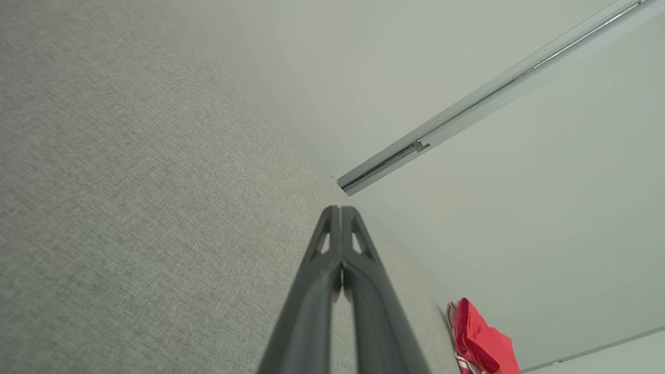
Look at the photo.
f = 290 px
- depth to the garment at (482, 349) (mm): 472
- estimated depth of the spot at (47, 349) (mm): 121
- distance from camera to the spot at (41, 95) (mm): 171
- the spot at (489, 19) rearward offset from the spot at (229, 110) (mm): 276
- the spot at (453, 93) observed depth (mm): 681
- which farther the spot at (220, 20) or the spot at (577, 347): spot at (577, 347)
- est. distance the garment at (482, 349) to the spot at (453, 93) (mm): 541
